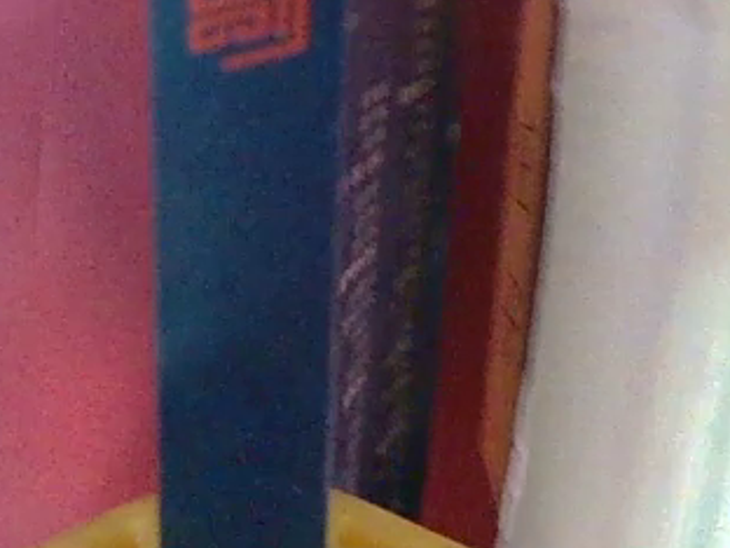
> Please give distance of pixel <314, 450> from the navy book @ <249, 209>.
14 millimetres
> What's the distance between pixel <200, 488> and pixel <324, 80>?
23 millimetres
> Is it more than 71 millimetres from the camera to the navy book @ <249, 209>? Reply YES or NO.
NO
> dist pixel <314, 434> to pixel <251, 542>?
7 millimetres
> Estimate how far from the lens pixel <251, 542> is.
51 millimetres
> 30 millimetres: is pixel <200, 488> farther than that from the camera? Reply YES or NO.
YES
